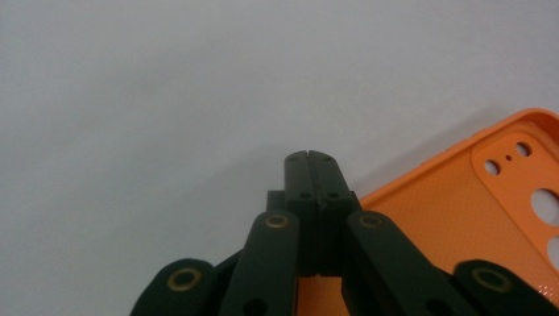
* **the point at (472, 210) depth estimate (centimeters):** 11
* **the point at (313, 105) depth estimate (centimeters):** 14
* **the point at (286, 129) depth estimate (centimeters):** 13
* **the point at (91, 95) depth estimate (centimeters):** 13
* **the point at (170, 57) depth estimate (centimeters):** 14
